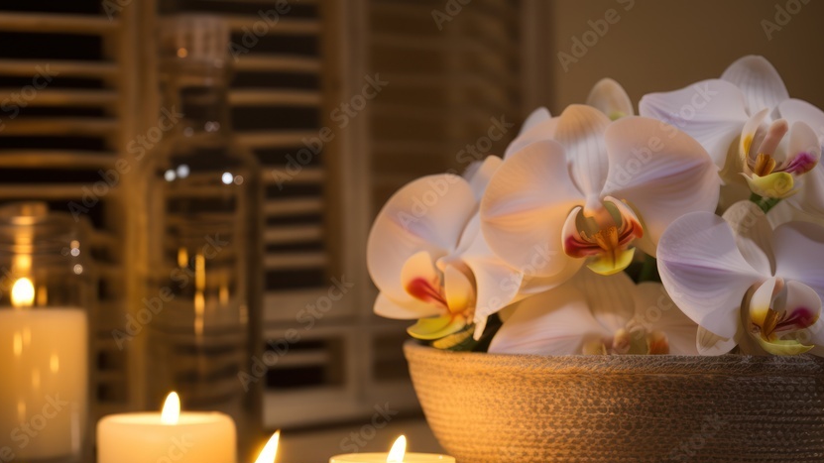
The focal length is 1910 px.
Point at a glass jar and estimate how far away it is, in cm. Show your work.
Location: (202, 237)
Endpoints: (193, 14), (244, 454)
Size in the image = sqrt((244 - 193)^2 + (454 - 14)^2) = 443 px
Actual size ≈ 24.4 cm
Depth = focal length * actual size / size in the image = 1910 * 24.4 / 443 = 105.2 cm
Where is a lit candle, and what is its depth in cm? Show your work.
Location: (25, 379)
Endpoints: (23, 462), (25, 278)
Size in the image = sqrt((25 - 23)^2 + (462 - 278)^2) = 184 px
Actual size ≈ 9.3 cm
Depth = focal length * actual size / size in the image = 1910 * 9.3 / 184 = 96.5 cm
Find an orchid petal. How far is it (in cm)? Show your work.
Location: (531, 210)
Endpoints: (530, 145), (535, 275)
Size in the image = sqrt((535 - 530)^2 + (275 - 145)^2) = 130 px
Actual size ≈ 5.2 cm
Depth = focal length * actual size / size in the image = 1910 * 5.2 / 130 = 76.4 cm
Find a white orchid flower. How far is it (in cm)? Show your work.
Location: (593, 192)
Endpoints: (482, 226), (708, 157)
Size in the image = sqrt((708 - 482)^2 + (226 - 157)^2) = 236 px
Actual size ≈ 9.5 cm
Depth = focal length * actual size / size in the image = 1910 * 9.5 / 236 = 76.9 cm
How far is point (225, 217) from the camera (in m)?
1.05
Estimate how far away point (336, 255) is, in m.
1.27
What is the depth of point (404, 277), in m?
0.81
